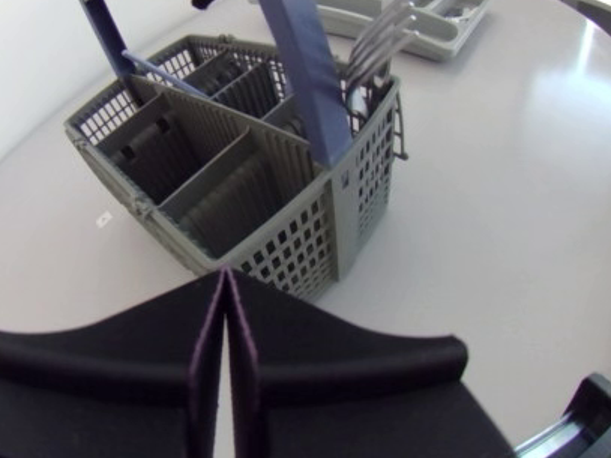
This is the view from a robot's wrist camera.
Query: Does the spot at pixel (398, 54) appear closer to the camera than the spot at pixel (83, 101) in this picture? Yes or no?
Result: Yes.
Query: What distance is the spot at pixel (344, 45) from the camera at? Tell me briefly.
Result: It's about 43.7 centimetres away.
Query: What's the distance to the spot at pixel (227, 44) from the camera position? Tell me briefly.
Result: Roughly 25.1 centimetres.
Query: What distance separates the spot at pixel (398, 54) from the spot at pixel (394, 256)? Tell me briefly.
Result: Straight line: 30.2 centimetres.
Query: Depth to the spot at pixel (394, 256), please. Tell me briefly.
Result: Roughly 25.2 centimetres.
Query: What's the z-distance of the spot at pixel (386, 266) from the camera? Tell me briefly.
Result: 24.8 centimetres from the camera.
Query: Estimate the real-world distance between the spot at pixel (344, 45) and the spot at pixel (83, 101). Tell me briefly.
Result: Approximately 46.8 centimetres.
